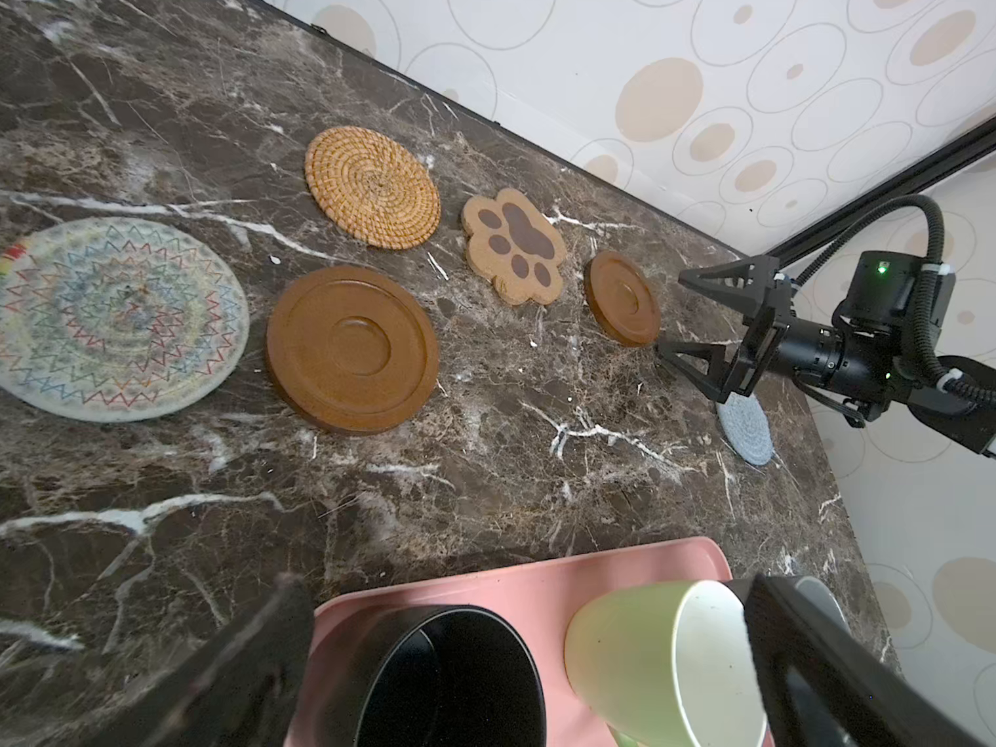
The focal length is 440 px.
[request] how to center the jaws on the beige woven round? left or right, up or down, how much
a) right: 4.8 inches, then down: 1.7 inches
b) right: 4.8 inches, then up: 1.7 inches
c) left: 4.8 inches, then up: 1.7 inches
d) left: 4.8 inches, then down: 1.7 inches
[reply] c)
[request] alignment move for the black cup?
a) right: 2.1 inches, then down: 6.7 inches
b) left: 2.1 inches, then down: 6.7 inches
c) left: 2.1 inches, then up: 6.7 inches
d) right: 2.1 inches, then up: 6.7 inches
[reply] b)
[request] Sideways, where's the brown wooden coaster at pixel x=353, y=346 compared to the fingertips?
a) right: 4.5 inches
b) left: 4.5 inches
[reply] b)
[request] I'd like the distance from the camera to the beige woven round.
a) 3.2 inches
b) 6.6 inches
c) 13.8 inches
[reply] c)
[request] How far should the end effector advance along its axis to be level with the brown wooden coaster at pixel x=353, y=346?
a) 8.0 inches
b) 12.4 inches
c) 19.2 inches
[reply] a)
